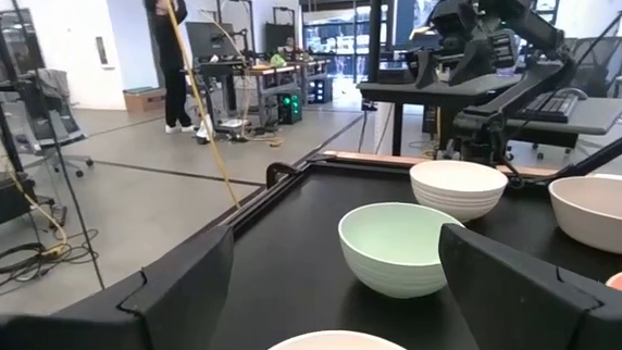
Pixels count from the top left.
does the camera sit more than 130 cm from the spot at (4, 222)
Yes

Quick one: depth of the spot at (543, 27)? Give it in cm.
It's roughly 68 cm from the lens.

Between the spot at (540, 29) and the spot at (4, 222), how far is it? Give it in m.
Roughly 3.06 m.

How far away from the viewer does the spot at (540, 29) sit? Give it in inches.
About 27 in.

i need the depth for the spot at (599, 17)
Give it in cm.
About 416 cm.

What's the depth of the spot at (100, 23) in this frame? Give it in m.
Around 5.65 m.

